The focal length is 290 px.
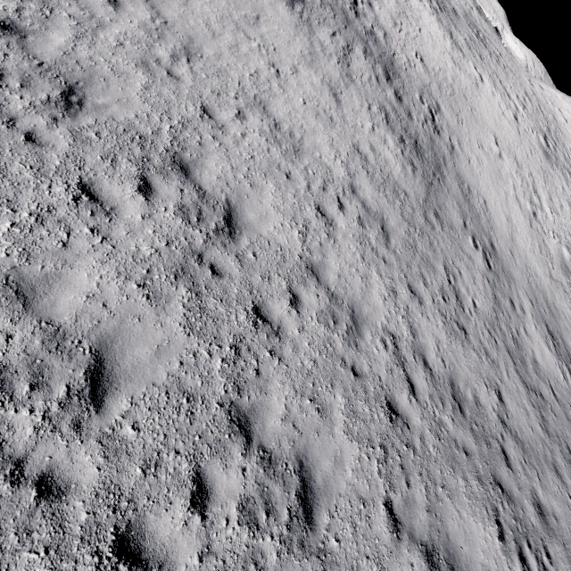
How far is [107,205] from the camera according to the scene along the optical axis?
18.2ft

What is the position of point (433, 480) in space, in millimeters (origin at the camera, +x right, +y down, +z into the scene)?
(3533, 4665, 6832)

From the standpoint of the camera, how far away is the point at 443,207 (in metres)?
13.2

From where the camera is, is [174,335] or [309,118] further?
[309,118]

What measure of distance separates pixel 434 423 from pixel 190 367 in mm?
6633

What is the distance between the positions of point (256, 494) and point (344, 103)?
1329 centimetres

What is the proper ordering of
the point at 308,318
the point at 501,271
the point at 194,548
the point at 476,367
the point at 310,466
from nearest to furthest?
the point at 194,548 < the point at 310,466 < the point at 308,318 < the point at 476,367 < the point at 501,271

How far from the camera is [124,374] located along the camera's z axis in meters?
4.58

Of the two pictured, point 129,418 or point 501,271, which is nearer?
point 129,418

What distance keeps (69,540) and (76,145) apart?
6.52 m

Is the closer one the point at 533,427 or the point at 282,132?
the point at 282,132

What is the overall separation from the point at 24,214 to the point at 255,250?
167 inches

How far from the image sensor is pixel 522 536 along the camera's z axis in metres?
7.54

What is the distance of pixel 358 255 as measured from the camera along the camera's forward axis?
8.84 metres

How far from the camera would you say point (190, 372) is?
5.08 meters

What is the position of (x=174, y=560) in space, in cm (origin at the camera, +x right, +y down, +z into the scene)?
(-155, 385, 399)

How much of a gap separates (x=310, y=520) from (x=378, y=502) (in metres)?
1.69

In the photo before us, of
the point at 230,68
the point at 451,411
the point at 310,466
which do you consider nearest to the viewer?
the point at 310,466

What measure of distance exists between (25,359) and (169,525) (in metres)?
3.15

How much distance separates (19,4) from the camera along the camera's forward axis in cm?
626

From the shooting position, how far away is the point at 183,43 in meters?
8.37

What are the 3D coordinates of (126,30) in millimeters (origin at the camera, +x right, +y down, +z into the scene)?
(-4157, -6650, 7453)

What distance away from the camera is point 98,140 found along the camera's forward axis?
19.7 ft
